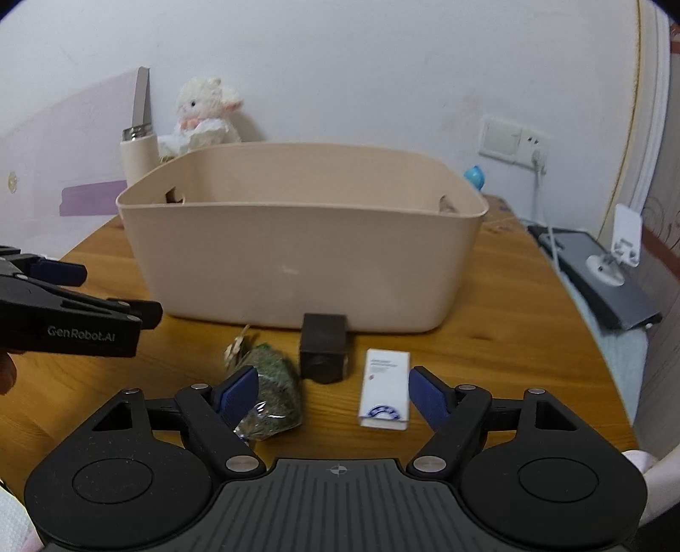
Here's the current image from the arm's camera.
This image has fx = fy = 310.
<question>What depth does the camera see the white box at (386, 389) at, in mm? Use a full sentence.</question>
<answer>The z-distance from the camera to the white box at (386, 389) is 207 mm.</answer>
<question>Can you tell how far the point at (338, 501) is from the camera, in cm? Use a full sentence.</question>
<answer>In this image, the depth of the point at (338, 501) is roughly 4.7 cm.</answer>
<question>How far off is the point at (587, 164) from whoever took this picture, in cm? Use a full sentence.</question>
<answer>The z-distance from the camera to the point at (587, 164) is 51.2 cm.</answer>
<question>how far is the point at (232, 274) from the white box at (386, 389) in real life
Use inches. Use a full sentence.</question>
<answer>The segment joining the white box at (386, 389) and the point at (232, 274) has a length of 5.3 in.</answer>
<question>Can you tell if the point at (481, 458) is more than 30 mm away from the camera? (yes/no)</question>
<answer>yes</answer>
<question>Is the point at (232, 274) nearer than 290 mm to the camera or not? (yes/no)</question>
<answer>yes</answer>
